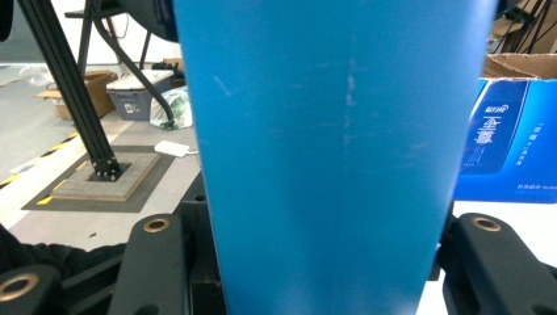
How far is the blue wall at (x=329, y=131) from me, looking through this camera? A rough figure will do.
5 centimeters
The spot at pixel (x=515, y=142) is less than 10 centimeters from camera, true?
No
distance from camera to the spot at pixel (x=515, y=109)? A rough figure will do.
30 centimeters
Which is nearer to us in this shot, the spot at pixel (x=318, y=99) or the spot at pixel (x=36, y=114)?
The spot at pixel (x=318, y=99)
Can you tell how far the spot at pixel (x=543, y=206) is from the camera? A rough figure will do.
36 centimeters
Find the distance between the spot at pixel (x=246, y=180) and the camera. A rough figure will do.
5 centimeters
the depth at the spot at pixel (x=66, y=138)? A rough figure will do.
205 centimeters
